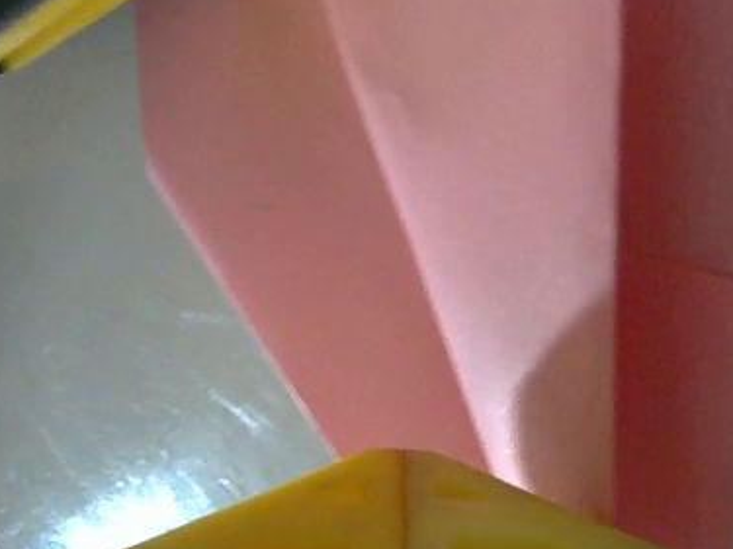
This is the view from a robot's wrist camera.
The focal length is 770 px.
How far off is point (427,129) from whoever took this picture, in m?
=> Approximately 0.099 m.
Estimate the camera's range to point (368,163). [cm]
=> Estimated at 10.8 cm.
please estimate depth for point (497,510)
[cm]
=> The camera is 7.6 cm from point (497,510).
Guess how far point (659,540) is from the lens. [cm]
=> Roughly 9.9 cm from the viewpoint.
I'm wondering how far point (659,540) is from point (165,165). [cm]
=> Somewhere around 10.0 cm.
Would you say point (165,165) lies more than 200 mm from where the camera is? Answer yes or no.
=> No.
